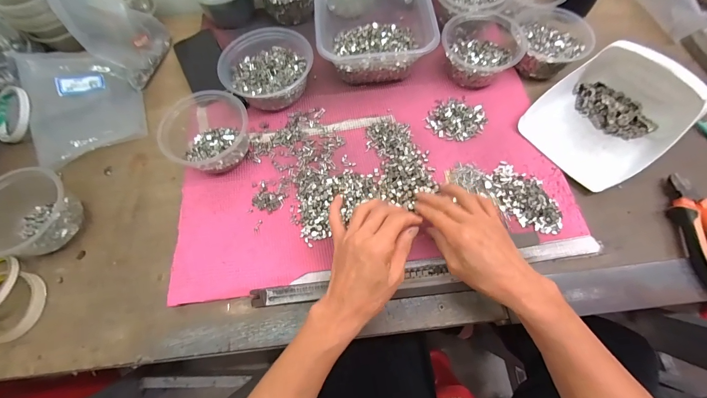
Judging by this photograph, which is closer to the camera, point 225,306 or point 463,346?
point 225,306

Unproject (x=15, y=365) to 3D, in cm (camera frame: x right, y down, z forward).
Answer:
(-38.8, 19.1, 35.2)

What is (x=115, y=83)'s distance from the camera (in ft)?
1.675

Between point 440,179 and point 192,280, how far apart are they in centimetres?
34.5

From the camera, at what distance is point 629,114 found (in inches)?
17.18

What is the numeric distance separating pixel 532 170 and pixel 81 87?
27.59 inches

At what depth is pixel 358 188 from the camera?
1.354ft

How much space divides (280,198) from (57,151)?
0.343 meters

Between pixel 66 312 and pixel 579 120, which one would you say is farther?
pixel 579 120

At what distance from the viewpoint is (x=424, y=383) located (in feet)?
1.694

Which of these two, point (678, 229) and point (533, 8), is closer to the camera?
point (678, 229)

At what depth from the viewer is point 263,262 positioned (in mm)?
388

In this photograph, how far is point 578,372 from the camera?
0.905ft

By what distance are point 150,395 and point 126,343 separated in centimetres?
69.9

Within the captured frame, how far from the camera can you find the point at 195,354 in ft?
1.171

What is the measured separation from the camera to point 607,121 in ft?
1.447

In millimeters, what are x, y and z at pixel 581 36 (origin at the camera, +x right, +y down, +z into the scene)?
(348, -249, 468)

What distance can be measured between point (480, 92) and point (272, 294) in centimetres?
41.8

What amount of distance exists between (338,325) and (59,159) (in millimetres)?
476

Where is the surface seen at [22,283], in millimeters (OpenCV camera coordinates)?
(-414, 105, 384)

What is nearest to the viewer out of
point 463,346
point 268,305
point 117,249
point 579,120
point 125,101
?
point 268,305

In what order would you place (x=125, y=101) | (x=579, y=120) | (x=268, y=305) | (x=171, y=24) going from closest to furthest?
(x=268, y=305), (x=579, y=120), (x=125, y=101), (x=171, y=24)

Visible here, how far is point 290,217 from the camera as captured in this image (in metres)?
0.408
